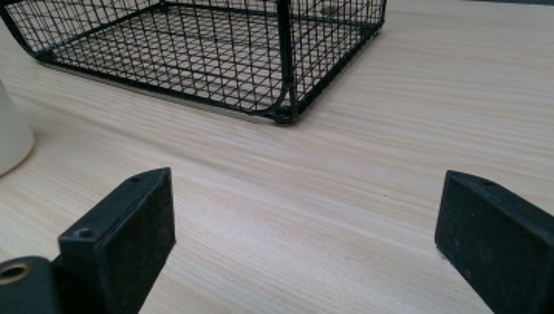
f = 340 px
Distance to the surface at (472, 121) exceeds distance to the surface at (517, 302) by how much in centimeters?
16.2
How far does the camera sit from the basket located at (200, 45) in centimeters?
34.9
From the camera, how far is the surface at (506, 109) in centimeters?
23.9
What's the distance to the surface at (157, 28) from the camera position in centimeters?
41.2
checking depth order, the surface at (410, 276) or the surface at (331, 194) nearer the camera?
surface at (410, 276)
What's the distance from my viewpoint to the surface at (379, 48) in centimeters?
33.0
